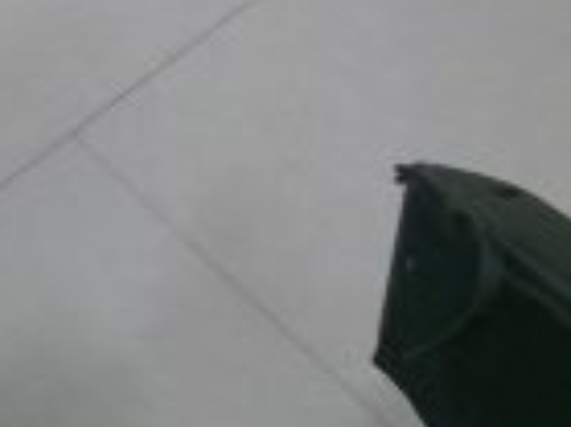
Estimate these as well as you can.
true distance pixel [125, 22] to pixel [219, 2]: 1.8 centimeters
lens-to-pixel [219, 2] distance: 17.0 centimeters
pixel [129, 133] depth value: 15.1 centimeters
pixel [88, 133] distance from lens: 15.0 centimeters
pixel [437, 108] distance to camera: 16.4 centimeters
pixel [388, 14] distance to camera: 17.3 centimeters
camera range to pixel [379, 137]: 15.8 centimeters
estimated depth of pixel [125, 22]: 16.4 centimeters
